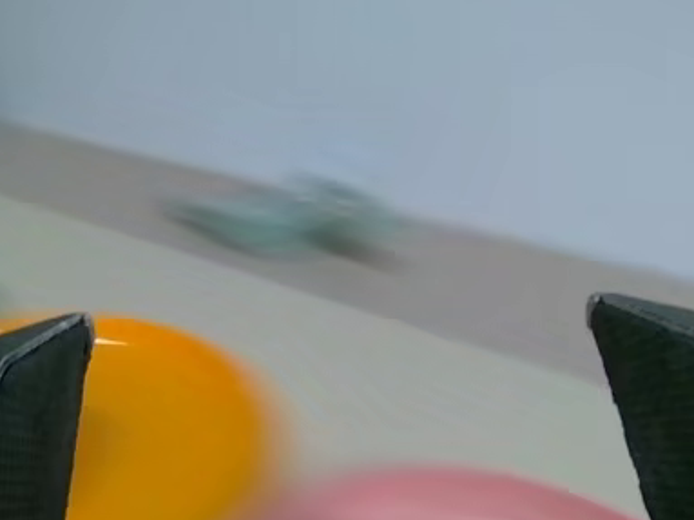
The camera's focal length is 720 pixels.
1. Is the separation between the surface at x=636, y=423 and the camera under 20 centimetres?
Yep.
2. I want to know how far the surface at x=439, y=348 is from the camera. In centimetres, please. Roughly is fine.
44 centimetres.
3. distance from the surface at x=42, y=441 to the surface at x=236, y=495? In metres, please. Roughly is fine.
0.21 metres.
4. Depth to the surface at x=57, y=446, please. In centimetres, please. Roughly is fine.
8 centimetres.
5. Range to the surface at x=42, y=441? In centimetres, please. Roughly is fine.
8 centimetres.
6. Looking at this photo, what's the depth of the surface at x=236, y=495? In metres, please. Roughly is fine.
0.28 metres.
